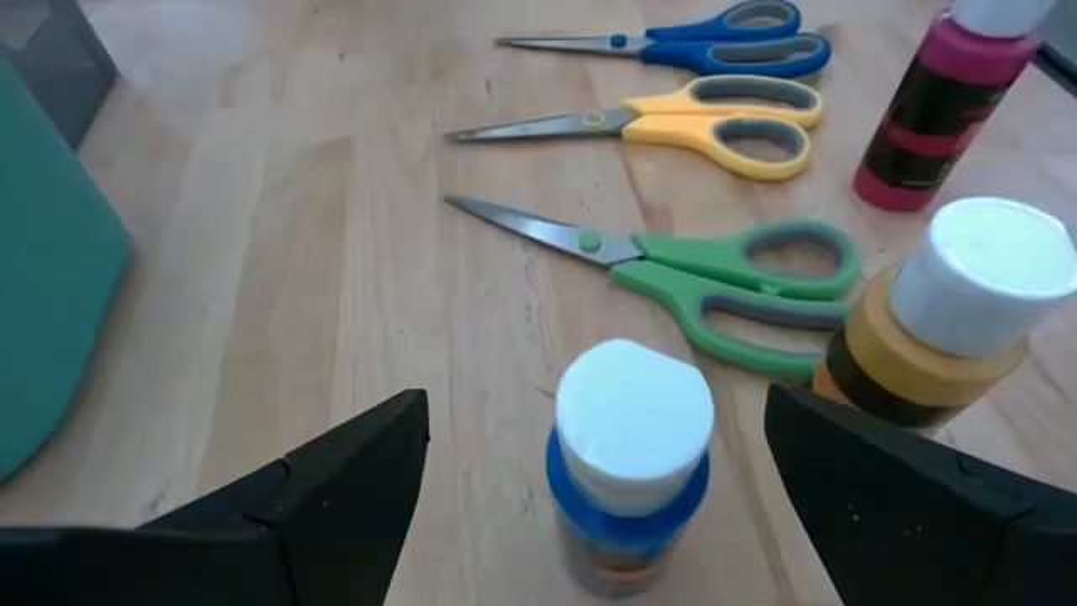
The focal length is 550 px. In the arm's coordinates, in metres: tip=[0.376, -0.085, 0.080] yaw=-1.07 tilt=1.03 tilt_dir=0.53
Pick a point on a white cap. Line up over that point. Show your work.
White cap: pixel (631, 445)
Going straight down, the gripper lands at: (593, 404)
Gap right in the image: about 0.005 m
Gap up in the image: about -0.015 m
Image right, in the arm's axes = (cos(yaw), sin(yaw)) = (cos(-1.07), sin(-1.07)) = (0.480, -0.877)
Image up, in the arm's axes = (-sin(yaw), cos(yaw)) = (0.877, 0.480)
Move = gap right * image right + gap up * image up = 0.005 * (0.480, -0.877) + (-0.015) * (0.877, 0.480) = (-0.011, -0.012) m
New position = tip + move = (0.376, -0.085) + (-0.011, -0.012) = (0.365, -0.097) m
Distance to move = sqrt((-0.011)^2 + (-0.012)^2) = 0.016 m
Lined up already (within 0.02 m)? 0.016 < 0.02, so yes
